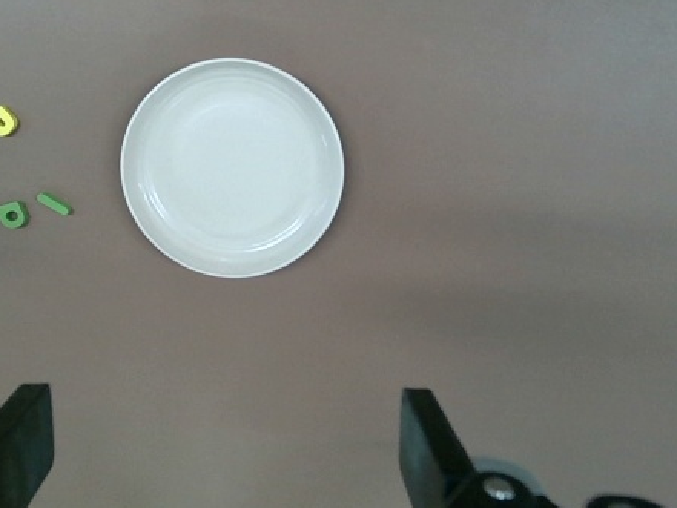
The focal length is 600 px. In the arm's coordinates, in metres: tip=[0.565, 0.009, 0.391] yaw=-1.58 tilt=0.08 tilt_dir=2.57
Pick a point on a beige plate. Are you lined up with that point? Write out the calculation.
Beige plate: pixel (232, 168)
Where the gripper would land: (273, 171)
Error right in the picture ≈ -0.037 m
Error up in the picture ≈ 0.003 m
Picture right, in the arm's axes = (cos(yaw), sin(yaw)) = (cos(-1.58), sin(-1.58)) = (-0.009, -1.000)
Picture up, in the arm's axes = (-sin(yaw), cos(yaw)) = (1.000, -0.009)
Move = error right · picture right + error up · picture up = -0.037 · (-0.009, -1.000) + 0.003 · (1.000, -0.009) = (0.003, 0.037) m
Target = tip + move = (0.565, 0.009) + (0.003, 0.037) = (0.568, 0.046) m
Distance to move = √(0.003² + 0.037²) = 0.037 m
Lined up (within 0.02 m)? 0.037 ≥ 0.02, so no
